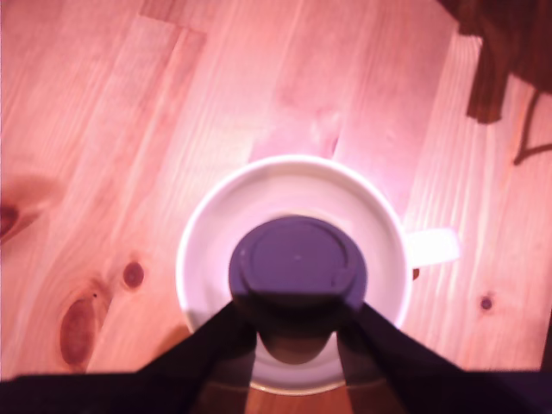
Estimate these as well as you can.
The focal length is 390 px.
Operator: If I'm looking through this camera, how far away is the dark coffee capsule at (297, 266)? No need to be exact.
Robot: 9 cm
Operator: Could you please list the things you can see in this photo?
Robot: There is a white cup, a dark round object held by a gripper, a wooden surface and part of a dark brown object in the top right corner.
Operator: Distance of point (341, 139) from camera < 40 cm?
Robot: yep
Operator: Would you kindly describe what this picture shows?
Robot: Seen from above, a gripper holds a dark, rounded object over a white cup with a handle on a knotty wooden surface.
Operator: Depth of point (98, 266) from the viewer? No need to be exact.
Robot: 22 cm
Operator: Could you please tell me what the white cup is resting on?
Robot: The wooden surface.
